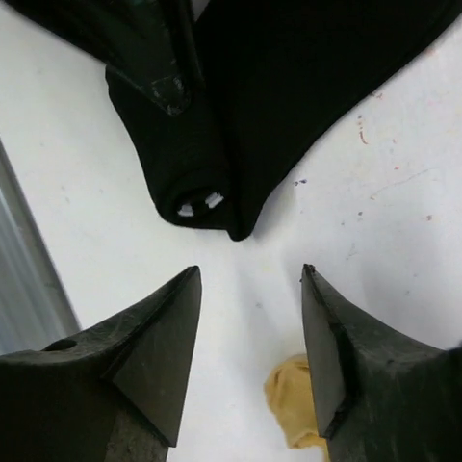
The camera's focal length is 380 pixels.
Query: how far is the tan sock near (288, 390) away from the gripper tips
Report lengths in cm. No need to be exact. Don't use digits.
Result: Ten centimetres
